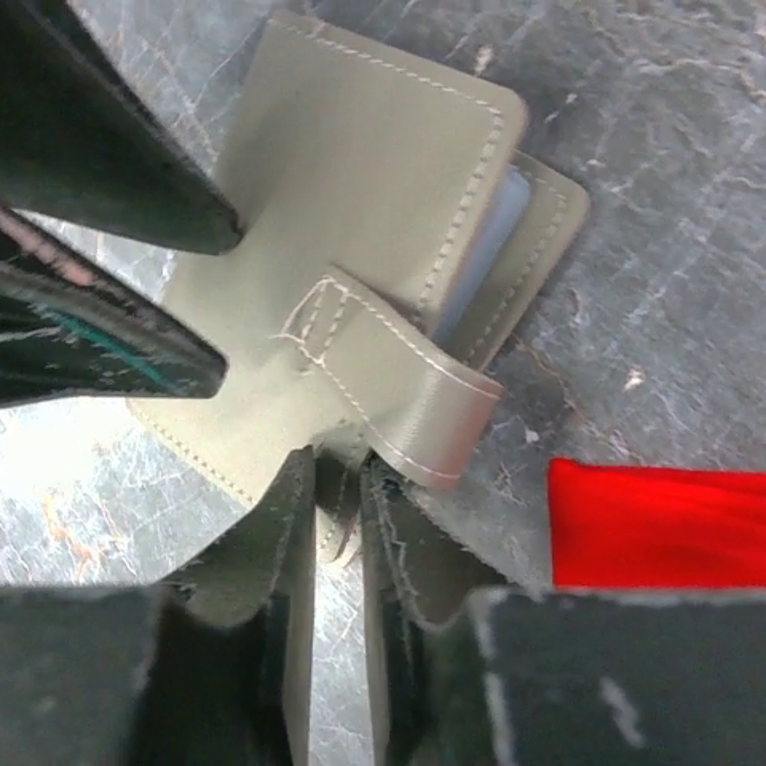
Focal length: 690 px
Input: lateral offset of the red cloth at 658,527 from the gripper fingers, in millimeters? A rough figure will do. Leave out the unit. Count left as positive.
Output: -59
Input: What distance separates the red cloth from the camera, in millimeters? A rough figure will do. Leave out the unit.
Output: 127
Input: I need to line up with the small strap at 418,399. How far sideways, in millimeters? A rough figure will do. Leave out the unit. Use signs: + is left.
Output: -14
